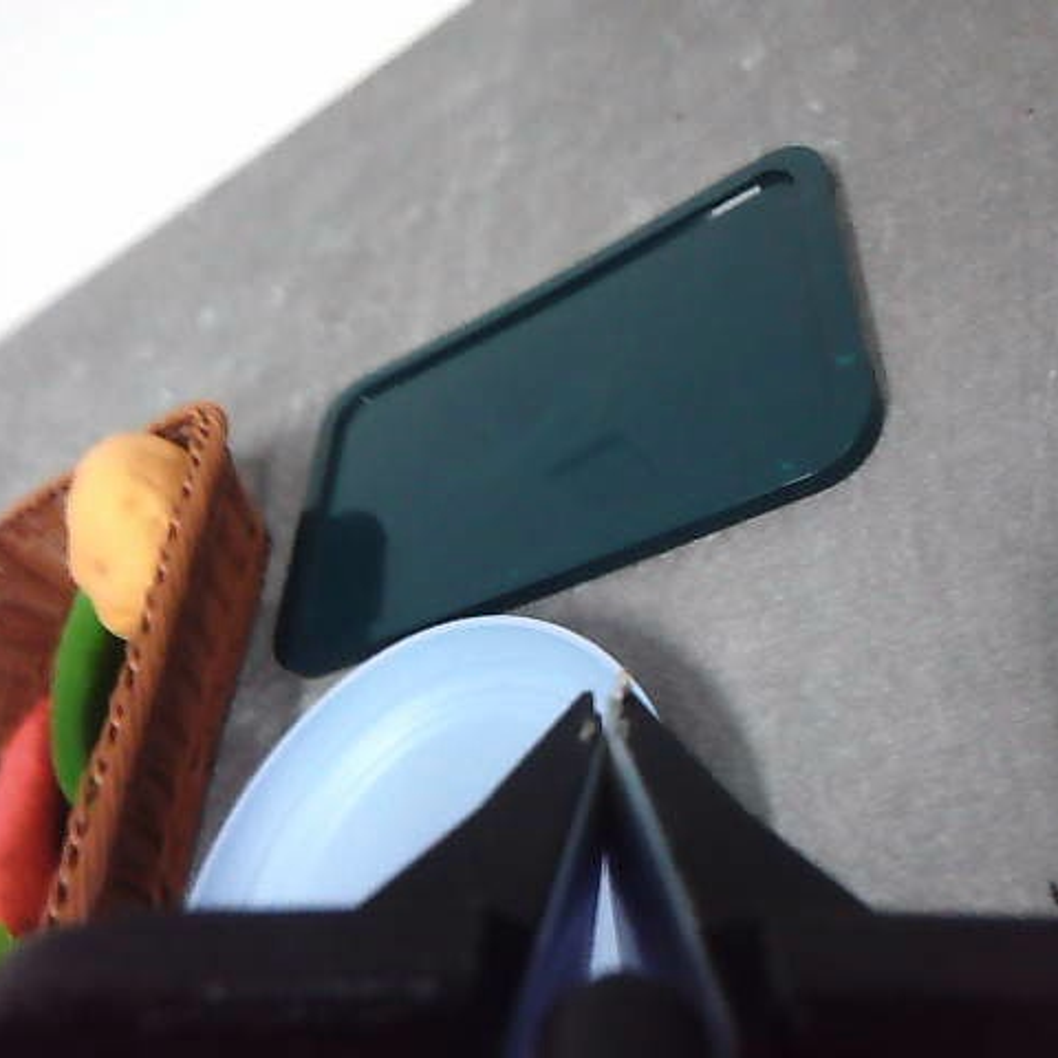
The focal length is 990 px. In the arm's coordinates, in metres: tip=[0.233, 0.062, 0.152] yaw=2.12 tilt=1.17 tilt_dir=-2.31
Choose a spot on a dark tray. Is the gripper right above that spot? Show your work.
Dark tray: pixel (589, 430)
Going straight down, the gripper lands at: (962, 1036)
Offset right in the image ≈ -0.085 m
Offset up in the image ≈ 0.213 m
Image right, in the arm's axes = (cos(yaw), sin(yaw)) = (cos(2.12), sin(2.12)) = (-0.522, 0.853)
Image up, in the arm's axes = (-sin(yaw), cos(yaw)) = (-0.853, -0.522)
Move = offset right * image right + offset up * image up = -0.085 * (-0.522, 0.853) + 0.213 * (-0.853, -0.522) = (-0.137, -0.184) m
New position = tip + move = (0.233, 0.062) + (-0.137, -0.184) = (0.096, -0.122) m
Distance to move = sqrt((-0.137)^2 + (-0.184)^2) = 0.229 m
Lined up (within 0.02 m)? 0.229 >= 0.02, so no
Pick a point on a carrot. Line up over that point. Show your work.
Carrot: pixel (5, 847)
Going straight down, the gripper lands at: (962, 1036)
Offset right in the image ≈ -0.347 m
Offset up in the image ≈ 0.102 m
Image right, in the arm's axes = (cos(yaw), sin(yaw)) = (cos(2.12), sin(2.12)) = (-0.522, 0.853)
Image up, in the arm's axes = (-sin(yaw), cos(yaw)) = (-0.853, -0.522)
Move = offset right * image right + offset up * image up = -0.347 * (-0.522, 0.853) + 0.102 * (-0.853, -0.522) = (0.094, -0.349) m
New position = tip + move = (0.233, 0.062) + (0.094, -0.349) = (0.327, -0.287) m
Distance to move = sqrt(0.094^2 + (-0.349)^2) = 0.361 m
Already lined up (within 0.02 m)? 0.361 >= 0.02, so no
